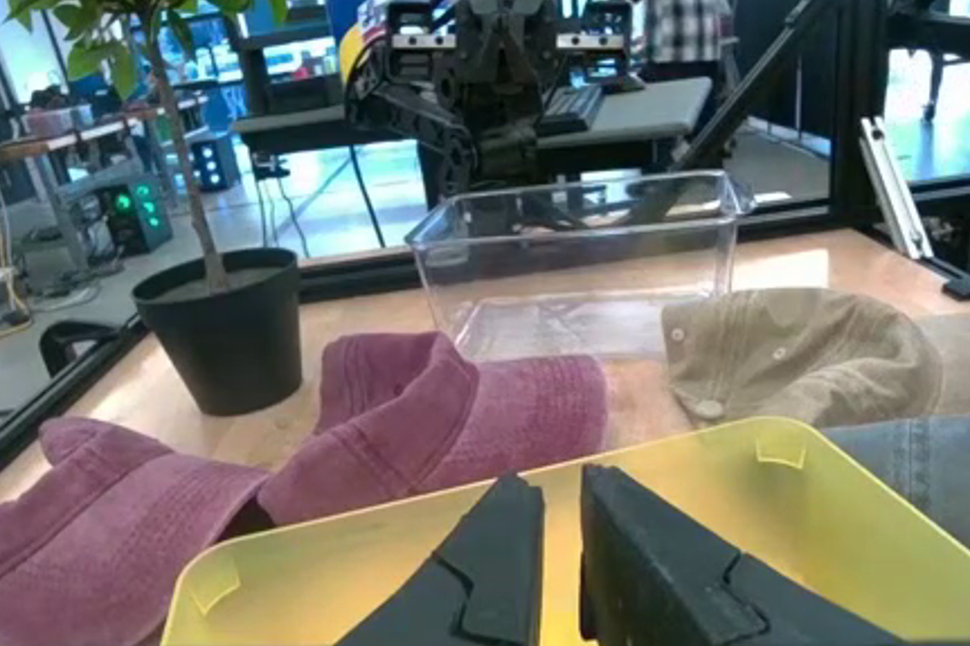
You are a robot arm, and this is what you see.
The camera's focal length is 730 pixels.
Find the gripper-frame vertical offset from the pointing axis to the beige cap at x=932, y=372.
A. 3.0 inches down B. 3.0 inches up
A
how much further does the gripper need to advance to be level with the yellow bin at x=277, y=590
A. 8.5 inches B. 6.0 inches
B
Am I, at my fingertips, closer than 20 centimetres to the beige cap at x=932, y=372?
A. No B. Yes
A
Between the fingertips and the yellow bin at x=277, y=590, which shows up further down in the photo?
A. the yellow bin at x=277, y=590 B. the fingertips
A
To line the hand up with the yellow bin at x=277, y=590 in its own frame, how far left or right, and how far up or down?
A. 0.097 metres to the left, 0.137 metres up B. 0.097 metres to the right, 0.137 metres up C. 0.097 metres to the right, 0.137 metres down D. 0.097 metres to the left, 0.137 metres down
D
